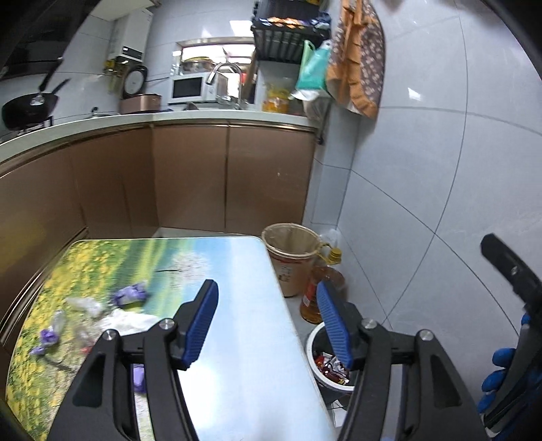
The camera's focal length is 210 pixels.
Could you estimate how far the table at (244, 305) is from the camera?
[A] 184 millimetres [B] 356 millimetres [C] 49 millimetres [D] 95 millimetres
[B] 356 millimetres
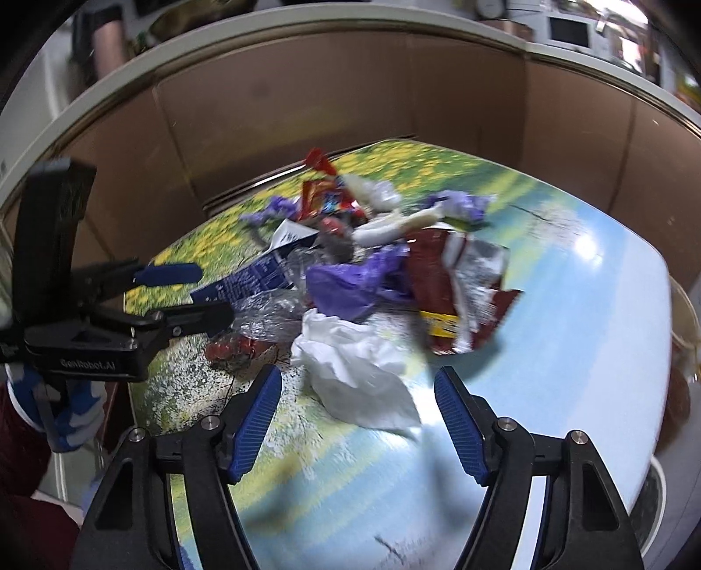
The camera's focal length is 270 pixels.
Could you estimate how far the table at (582, 333) is from the camera?
[A] 164 millimetres [B] 278 millimetres [C] 471 millimetres [D] 97 millimetres
[A] 164 millimetres
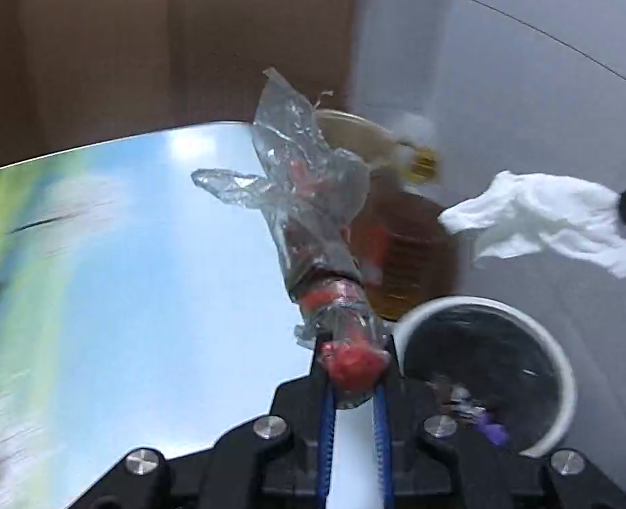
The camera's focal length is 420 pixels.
Could you estimate how far the wadded white tissue at (545, 222) is from the camera?
[A] 314 millimetres [B] 534 millimetres [C] 185 millimetres [D] 109 millimetres
[C] 185 millimetres
